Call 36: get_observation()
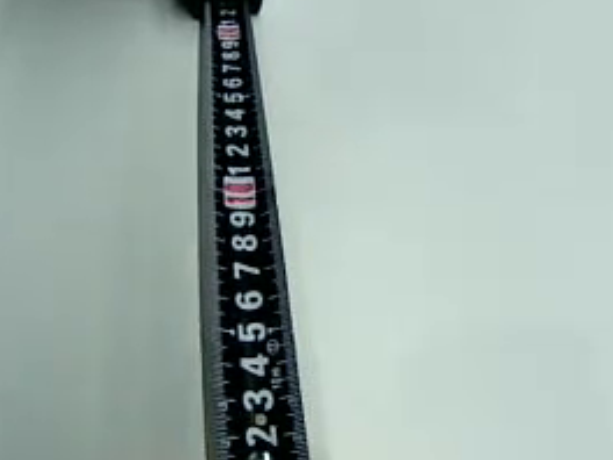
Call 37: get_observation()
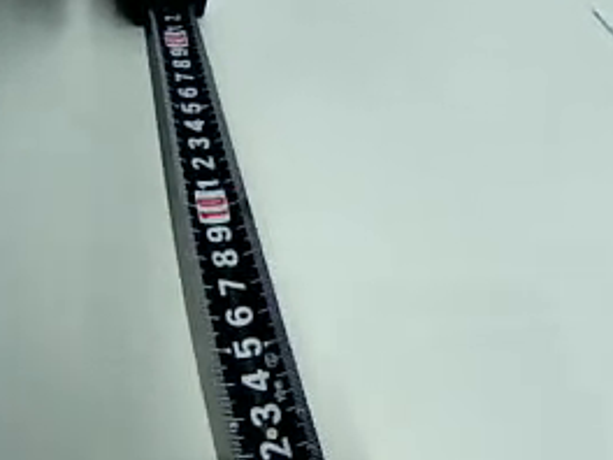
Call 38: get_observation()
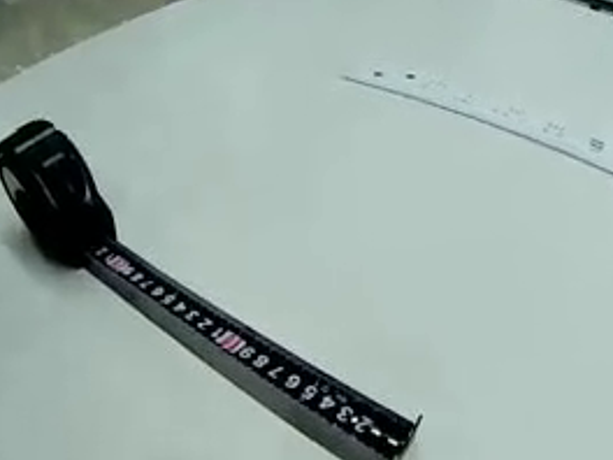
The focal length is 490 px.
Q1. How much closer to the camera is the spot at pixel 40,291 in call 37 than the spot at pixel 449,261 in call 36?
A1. 0.023 m

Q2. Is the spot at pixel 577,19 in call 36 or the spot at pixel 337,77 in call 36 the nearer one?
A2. the spot at pixel 337,77 in call 36

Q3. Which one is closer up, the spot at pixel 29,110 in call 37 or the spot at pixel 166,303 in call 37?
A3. the spot at pixel 166,303 in call 37

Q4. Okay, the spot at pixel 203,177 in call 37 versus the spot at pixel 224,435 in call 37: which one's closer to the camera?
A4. the spot at pixel 224,435 in call 37

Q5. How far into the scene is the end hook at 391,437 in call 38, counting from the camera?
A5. 0.198 m

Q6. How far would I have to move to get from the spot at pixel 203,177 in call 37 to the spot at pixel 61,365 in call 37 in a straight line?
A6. 0.078 m

